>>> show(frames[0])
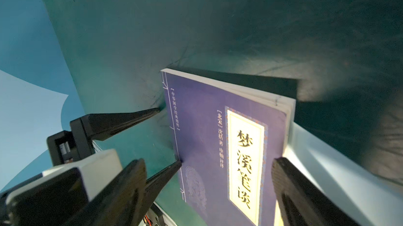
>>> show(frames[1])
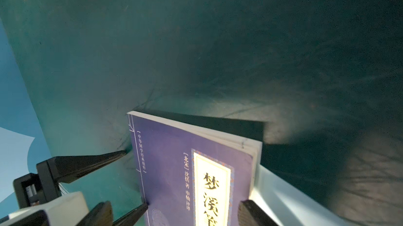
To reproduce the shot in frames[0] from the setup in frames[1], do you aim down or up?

down

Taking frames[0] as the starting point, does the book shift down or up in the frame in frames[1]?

down

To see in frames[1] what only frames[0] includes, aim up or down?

down

